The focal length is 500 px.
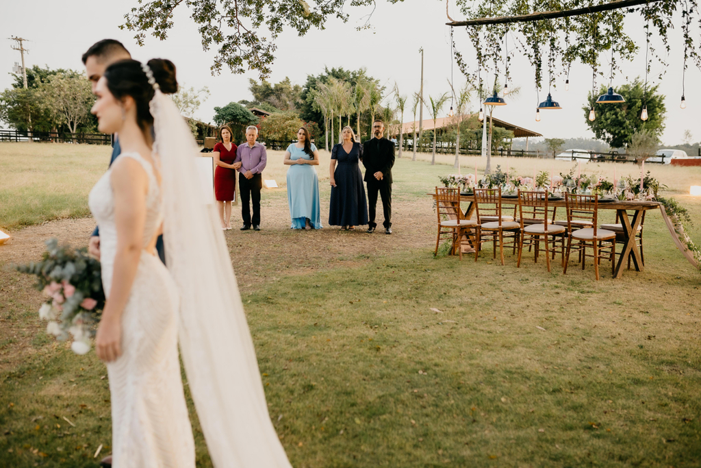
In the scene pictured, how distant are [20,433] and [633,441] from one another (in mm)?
3433

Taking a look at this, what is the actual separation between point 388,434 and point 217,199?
23.8ft

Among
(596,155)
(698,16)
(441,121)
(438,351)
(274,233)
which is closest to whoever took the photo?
(438,351)

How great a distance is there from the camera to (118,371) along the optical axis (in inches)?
73.7

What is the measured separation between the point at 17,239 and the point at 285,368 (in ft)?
22.9

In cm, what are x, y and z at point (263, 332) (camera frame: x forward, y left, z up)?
(445, 77, -87)

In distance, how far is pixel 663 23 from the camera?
5.82m

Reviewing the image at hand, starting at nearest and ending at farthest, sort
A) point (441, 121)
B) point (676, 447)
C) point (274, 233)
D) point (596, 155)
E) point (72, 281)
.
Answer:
1. point (72, 281)
2. point (676, 447)
3. point (274, 233)
4. point (596, 155)
5. point (441, 121)

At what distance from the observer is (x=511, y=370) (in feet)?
12.3

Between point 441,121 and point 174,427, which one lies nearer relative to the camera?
point 174,427

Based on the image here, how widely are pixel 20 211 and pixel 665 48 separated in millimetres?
11796

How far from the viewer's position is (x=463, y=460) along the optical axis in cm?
264

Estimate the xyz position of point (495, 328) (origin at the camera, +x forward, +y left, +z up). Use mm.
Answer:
(4660, -1342, -875)

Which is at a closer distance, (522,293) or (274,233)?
(522,293)

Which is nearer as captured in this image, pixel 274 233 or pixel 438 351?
pixel 438 351

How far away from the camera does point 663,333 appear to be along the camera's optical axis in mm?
4578

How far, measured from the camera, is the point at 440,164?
108 ft

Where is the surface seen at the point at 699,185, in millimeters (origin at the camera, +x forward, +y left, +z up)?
(19031, -13224, 1839)

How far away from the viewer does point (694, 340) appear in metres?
4.41

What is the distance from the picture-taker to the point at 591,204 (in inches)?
256

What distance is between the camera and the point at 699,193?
1731 centimetres

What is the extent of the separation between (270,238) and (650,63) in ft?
20.2

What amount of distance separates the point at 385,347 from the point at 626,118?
45.8 m
